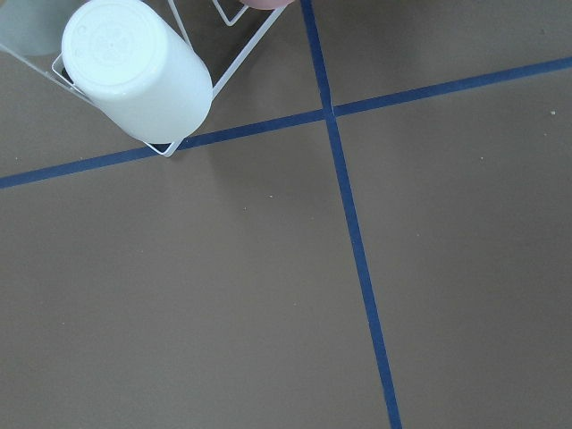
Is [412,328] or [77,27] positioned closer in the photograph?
[77,27]

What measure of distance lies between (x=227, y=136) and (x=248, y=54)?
3.04 inches

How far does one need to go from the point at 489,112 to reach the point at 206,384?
13.98 inches

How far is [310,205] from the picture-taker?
37.7cm

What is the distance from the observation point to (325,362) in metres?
0.374

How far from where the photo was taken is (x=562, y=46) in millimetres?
374

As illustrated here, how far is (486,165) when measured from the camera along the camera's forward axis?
0.374 metres

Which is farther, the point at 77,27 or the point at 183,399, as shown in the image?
the point at 183,399

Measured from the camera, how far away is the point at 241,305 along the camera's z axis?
377mm

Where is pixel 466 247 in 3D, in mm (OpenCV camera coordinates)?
(162, 27, 373)

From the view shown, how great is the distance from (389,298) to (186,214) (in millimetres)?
199

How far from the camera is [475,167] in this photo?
0.374 metres

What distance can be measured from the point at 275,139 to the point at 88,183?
17.7 cm

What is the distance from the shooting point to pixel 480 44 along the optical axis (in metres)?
0.376

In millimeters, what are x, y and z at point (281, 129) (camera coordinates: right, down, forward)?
(-4, -80, 379)

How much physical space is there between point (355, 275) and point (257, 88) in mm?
191

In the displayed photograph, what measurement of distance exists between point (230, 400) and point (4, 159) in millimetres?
305

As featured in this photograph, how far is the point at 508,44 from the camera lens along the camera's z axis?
0.375 meters

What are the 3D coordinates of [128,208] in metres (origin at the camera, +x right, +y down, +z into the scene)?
(-0.145, -0.008, 0.380)

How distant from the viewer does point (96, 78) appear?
8.50 inches
